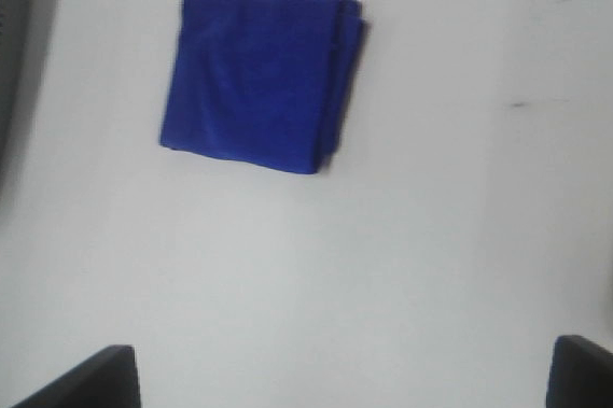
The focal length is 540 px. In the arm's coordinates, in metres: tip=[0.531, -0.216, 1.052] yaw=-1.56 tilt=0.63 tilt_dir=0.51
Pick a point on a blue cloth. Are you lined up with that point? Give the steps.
Blue cloth: at (264, 67)
Where the gripper would land if lowered straight down: (462, 352)
Offset right in the picture ≈ -0.159 m
Offset up in the picture ≈ 0.244 m
Picture right, in the arm's axes = (cos(yaw), sin(yaw)) = (cos(-1.56), sin(-1.56)) = (0.011, -1.000)
Picture up, in the arm's axes = (-sin(yaw), cos(yaw)) = (1.000, 0.011)
Move = offset right * picture right + offset up * picture up = -0.159 * (0.011, -1.000) + 0.244 * (1.000, 0.011) = (0.242, 0.162) m
Target = tip + move = (0.531, -0.216) + (0.242, 0.162) = (0.773, -0.054) m
Length of the move = sqrt(0.242^2 + 0.162^2) = 0.291 m
Lined up (within 0.02 m)? 0.291 >= 0.02, so no
